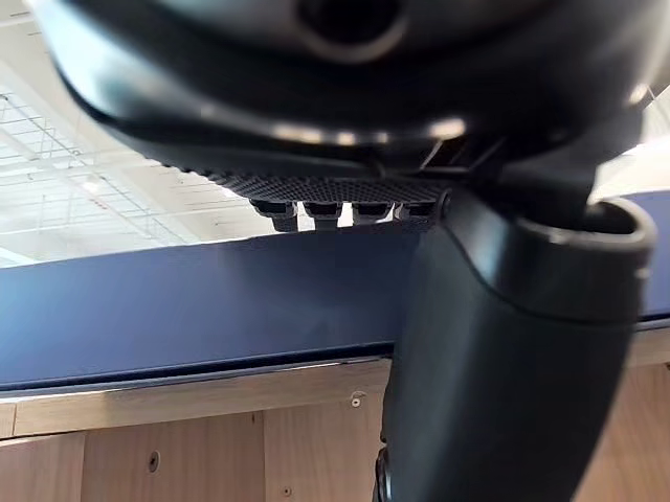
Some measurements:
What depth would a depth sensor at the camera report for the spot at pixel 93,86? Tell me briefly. Approximately 45 millimeters.
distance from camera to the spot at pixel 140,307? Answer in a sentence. The depth is 82 millimeters.
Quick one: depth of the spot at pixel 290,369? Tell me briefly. 78 millimeters.
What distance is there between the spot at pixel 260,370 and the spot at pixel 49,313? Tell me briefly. Somewhere around 50 millimeters.
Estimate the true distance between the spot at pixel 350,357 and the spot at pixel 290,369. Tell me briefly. 15 millimeters or so.
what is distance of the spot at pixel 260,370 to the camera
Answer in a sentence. Its depth is about 78 millimeters.
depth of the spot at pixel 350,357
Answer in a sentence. Its depth is about 79 millimeters.
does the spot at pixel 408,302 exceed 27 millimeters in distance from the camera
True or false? True.
